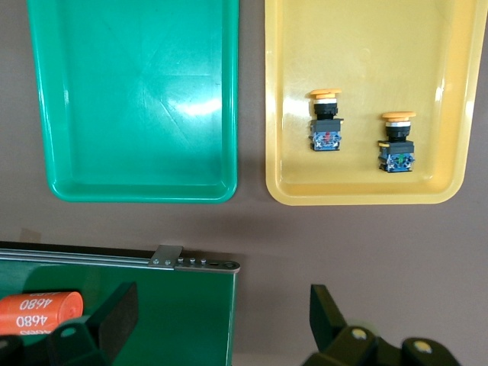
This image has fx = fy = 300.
Query: How far should the end effector advance along its axis to be level with the green tray at (x=138, y=74), in mm? Just the number.
Result: 248
Query: Relative to the gripper's current aim, how far over and up or down is the green tray at (x=138, y=74), in mm? Just the number. Count left and up as positive.
Result: (+129, +178)
